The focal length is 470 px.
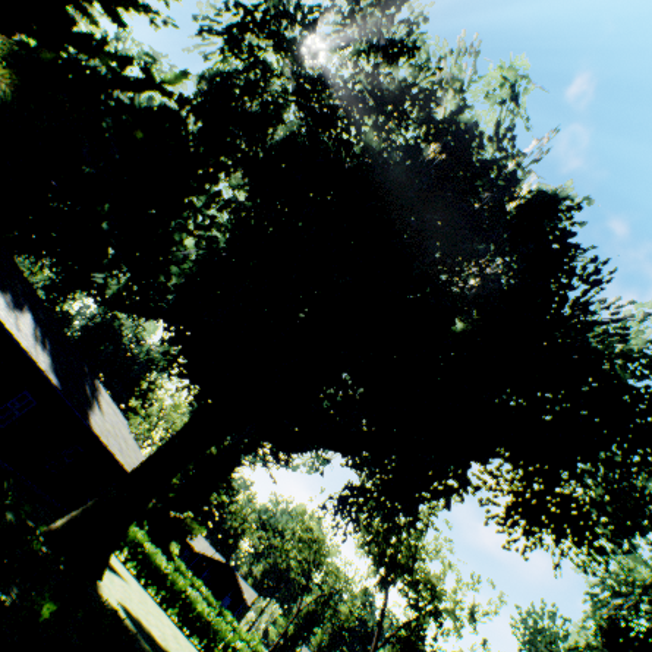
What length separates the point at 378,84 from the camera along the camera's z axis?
19.2 metres

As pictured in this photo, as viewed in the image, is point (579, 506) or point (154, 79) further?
point (579, 506)

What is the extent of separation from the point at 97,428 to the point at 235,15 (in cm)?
1922

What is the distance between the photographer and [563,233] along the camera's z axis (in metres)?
20.4

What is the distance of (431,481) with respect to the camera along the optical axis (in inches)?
1014

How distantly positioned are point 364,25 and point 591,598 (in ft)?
104

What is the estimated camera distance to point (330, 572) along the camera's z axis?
72.3m

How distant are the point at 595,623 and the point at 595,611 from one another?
1520 millimetres

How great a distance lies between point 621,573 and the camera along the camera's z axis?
25.9 metres

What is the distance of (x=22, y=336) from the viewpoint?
17560mm

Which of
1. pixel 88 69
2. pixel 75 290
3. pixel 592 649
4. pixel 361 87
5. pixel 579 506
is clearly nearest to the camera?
pixel 579 506

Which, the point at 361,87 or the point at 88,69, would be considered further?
the point at 88,69

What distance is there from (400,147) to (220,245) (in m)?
7.40

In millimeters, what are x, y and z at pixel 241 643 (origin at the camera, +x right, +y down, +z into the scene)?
(-5265, 19735, 29769)

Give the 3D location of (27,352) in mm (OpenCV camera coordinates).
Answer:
(-10965, 942, 17445)

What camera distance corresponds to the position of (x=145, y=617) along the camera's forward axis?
2205 centimetres

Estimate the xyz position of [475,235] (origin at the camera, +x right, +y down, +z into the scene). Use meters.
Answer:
(6.85, -4.18, 21.24)

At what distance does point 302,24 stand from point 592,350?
17.6 meters

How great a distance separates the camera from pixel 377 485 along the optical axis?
85.7 ft

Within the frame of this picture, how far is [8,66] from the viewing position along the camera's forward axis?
15.3ft

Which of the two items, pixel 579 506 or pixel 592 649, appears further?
pixel 592 649

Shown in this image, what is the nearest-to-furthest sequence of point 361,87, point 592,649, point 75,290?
point 361,87 < point 592,649 < point 75,290

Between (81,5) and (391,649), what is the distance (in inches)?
2445
